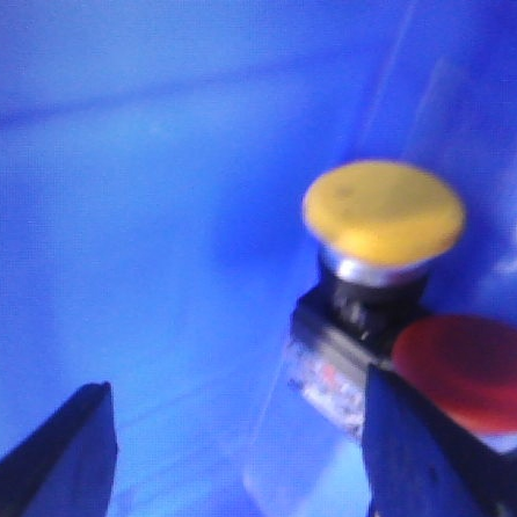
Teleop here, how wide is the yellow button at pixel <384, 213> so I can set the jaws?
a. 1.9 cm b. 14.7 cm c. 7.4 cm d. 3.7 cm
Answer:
d
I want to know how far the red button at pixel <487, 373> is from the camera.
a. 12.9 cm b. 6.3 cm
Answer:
a
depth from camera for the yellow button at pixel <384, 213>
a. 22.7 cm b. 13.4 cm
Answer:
b
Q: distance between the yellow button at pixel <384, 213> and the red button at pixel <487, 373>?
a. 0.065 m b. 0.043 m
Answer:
b
